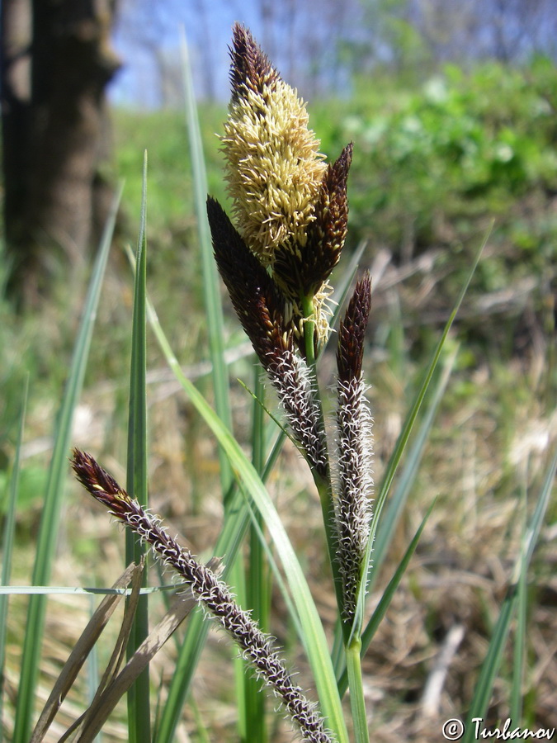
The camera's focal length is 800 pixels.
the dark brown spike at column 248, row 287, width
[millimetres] ~7 mm
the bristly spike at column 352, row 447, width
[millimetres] ~6 mm
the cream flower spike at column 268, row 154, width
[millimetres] ~15 mm
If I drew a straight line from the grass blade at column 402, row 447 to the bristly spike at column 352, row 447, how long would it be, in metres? ~0.015 m
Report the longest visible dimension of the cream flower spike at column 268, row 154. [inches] ~1.5 in
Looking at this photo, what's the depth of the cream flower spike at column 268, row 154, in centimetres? ~12.6 cm
